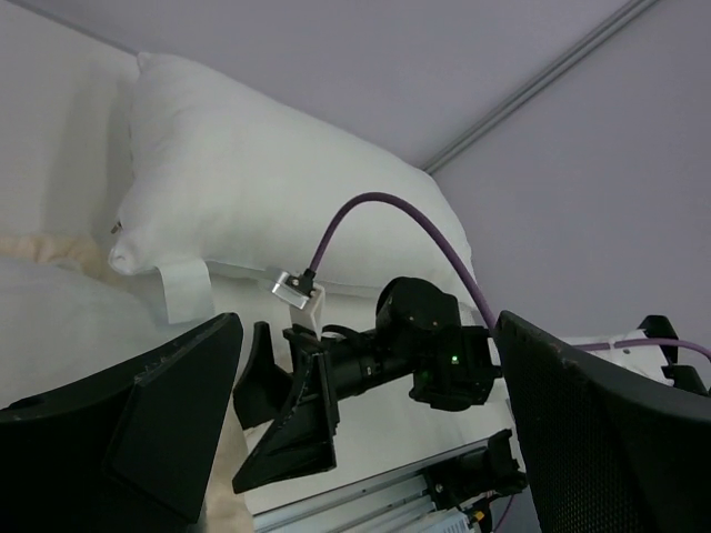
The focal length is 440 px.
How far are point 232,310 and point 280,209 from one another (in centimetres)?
16.6

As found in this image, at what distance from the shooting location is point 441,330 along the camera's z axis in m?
0.381

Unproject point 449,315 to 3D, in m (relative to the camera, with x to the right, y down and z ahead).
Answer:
(0.080, 0.044, 0.393)

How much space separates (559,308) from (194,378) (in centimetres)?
98.9

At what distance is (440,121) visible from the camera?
109.2cm

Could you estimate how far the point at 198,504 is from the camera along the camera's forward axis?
0.375 feet

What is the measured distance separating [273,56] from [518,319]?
0.812m

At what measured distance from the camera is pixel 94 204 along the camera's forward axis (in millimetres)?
535

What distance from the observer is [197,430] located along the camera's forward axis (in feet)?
0.371

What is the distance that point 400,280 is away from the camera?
398 mm

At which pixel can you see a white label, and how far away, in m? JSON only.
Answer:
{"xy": [186, 291], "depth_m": 0.461}

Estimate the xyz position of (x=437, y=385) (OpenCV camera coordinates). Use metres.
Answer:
(0.073, 0.114, 0.416)

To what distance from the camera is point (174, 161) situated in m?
0.460

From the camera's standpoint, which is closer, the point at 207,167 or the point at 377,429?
the point at 207,167

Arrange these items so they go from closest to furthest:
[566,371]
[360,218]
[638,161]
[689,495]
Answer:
1. [689,495]
2. [566,371]
3. [360,218]
4. [638,161]

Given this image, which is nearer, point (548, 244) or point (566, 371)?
point (566, 371)

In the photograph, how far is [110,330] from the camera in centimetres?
44.0

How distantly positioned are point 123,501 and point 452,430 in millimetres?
802
